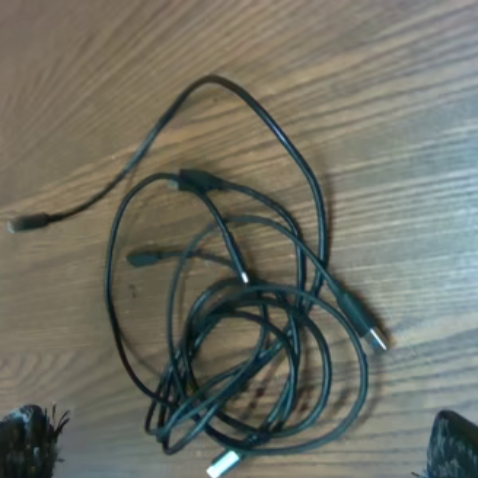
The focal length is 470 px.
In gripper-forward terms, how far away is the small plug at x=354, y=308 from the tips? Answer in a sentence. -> Ignoring sideways offset, the small plug at x=354, y=308 is ahead of the fingertips along the approach axis by 0.162 m.
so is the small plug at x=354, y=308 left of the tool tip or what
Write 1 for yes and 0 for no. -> 0
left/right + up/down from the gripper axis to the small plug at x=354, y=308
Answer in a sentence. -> To line the gripper up with the small plug at x=354, y=308 in its own frame, it should move 0.060 m to the right and 0.065 m down.
